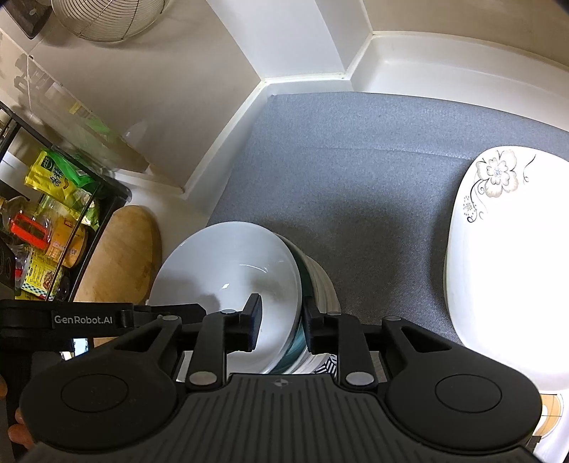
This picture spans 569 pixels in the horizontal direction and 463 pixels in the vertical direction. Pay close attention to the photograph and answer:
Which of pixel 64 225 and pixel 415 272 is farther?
pixel 64 225

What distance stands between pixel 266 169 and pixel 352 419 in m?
0.346

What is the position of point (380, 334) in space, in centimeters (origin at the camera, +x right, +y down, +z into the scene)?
(3.5, 3.5, 8.7)

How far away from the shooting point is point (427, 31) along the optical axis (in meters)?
0.287

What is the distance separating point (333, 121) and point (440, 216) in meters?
0.193

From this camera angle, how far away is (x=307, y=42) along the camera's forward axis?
0.307m

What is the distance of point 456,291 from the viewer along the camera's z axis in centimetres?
17.7

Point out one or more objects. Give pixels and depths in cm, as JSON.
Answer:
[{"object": "ledge", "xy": [444, 67], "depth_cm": 31.4}, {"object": "white flower-patterned plate", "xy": [504, 270], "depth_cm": 18.0}, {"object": "board", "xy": [120, 256], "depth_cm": 43.6}, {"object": "mat", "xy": [355, 160], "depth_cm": 31.1}]

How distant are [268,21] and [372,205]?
11.85 inches

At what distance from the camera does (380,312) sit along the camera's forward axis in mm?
240

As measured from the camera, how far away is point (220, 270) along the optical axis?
0.188 meters

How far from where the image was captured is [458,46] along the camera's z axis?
10.56 inches

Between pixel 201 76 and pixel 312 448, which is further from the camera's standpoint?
pixel 201 76

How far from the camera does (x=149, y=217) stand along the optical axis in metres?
0.447

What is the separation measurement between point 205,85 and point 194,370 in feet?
1.320

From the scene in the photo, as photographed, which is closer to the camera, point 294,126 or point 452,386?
point 452,386

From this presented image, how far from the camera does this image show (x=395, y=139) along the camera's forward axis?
0.976ft

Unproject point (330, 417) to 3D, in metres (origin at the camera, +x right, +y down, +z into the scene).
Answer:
(0.010, 0.037, 0.045)
